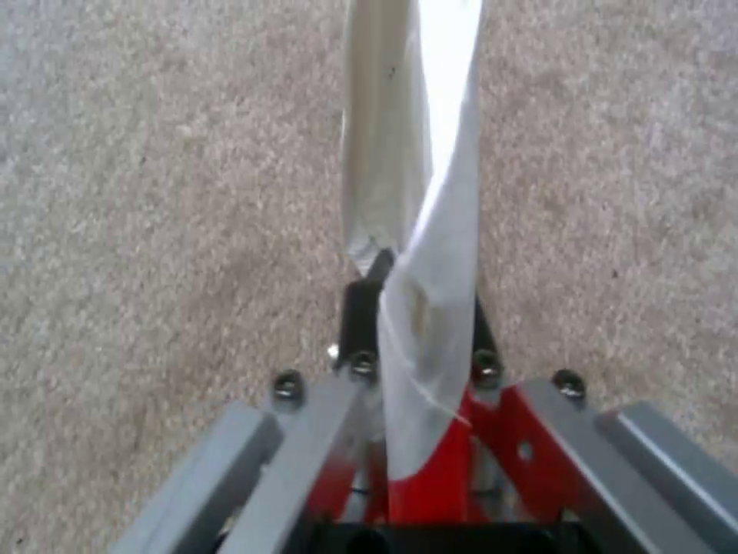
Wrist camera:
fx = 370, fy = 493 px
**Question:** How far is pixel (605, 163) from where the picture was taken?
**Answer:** about 161 millimeters

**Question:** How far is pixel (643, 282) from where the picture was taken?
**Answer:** about 147 millimeters

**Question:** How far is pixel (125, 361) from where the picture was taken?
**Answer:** about 147 millimeters

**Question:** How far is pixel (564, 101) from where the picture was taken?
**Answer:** about 167 millimeters

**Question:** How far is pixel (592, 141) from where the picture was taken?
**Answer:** about 163 millimeters

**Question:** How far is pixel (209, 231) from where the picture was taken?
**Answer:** about 160 millimeters

